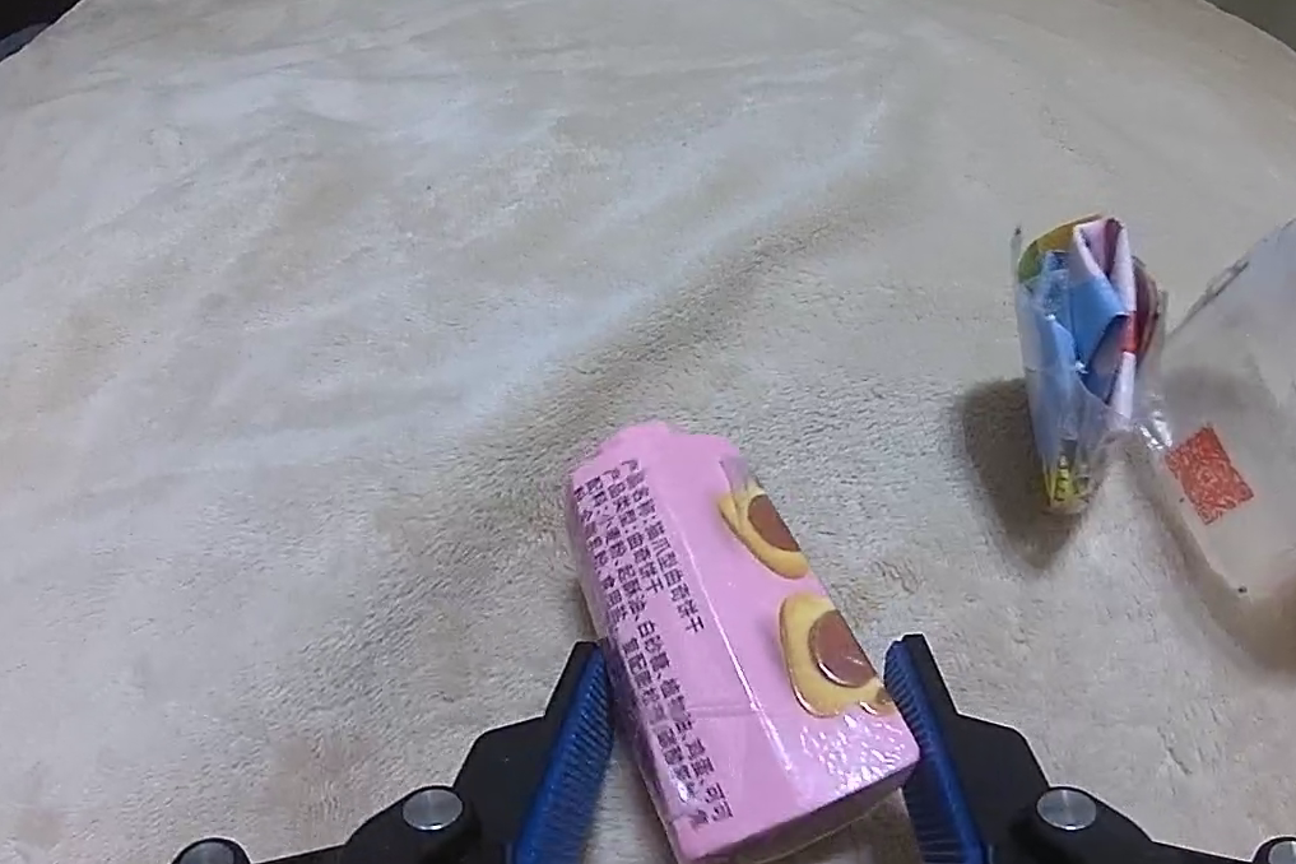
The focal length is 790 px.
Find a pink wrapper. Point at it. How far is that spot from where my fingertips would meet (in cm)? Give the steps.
Where the fingertips would meet: pixel (752, 676), depth ≈ 13.1 cm
Pink wrapper: pixel (760, 720), depth ≈ 9.5 cm
Forward = object depth − fingertip depth = 9.5 − 13.1 = -3.6 cm
Right of the fingertips ≈ 0.1 cm
Down from the fingertips ≈ -0.4 cm
Distance = √(forward² + right² + down²) = √((-3.6)² + 0.1² + (-0.4)²) = 3.6 cm
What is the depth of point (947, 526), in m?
0.159
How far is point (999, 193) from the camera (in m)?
0.250
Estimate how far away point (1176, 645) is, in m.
0.147
